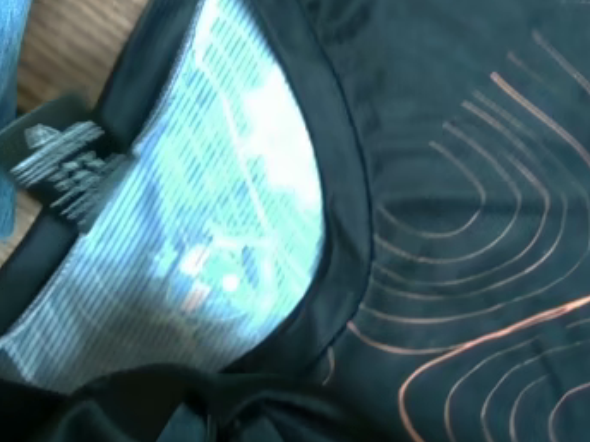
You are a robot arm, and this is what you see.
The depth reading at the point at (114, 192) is 18.0 cm.
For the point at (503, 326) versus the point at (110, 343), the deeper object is the point at (503, 326).
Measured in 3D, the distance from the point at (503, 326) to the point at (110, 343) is 14.4 cm.
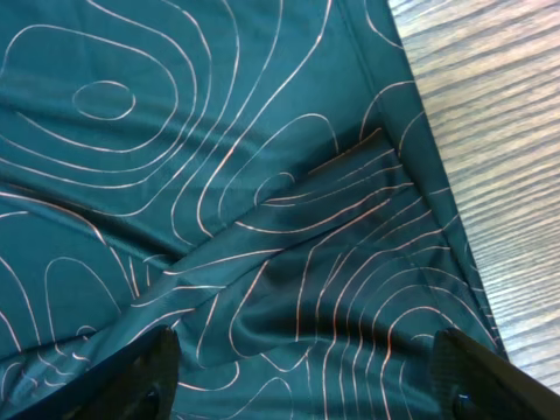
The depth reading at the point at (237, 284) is 21.6 cm.
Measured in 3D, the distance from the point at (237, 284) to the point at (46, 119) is 13.1 cm.
